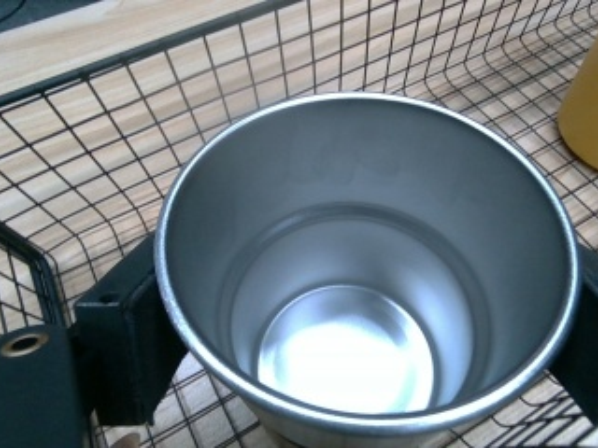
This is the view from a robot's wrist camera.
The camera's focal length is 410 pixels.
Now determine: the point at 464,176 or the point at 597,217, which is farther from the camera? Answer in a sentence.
Depth comparison of the point at 464,176 and the point at 597,217: the farther is the point at 597,217.
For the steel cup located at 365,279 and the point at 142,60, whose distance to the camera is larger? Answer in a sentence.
Ranking the steel cup located at 365,279 and the point at 142,60 by depth, the farther comes out as the point at 142,60.
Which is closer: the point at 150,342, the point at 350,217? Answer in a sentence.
Of the two, the point at 150,342 and the point at 350,217, the one nearest the camera is the point at 150,342.
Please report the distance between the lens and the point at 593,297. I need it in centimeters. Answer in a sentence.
The point at 593,297 has a depth from the camera of 6.6 cm.
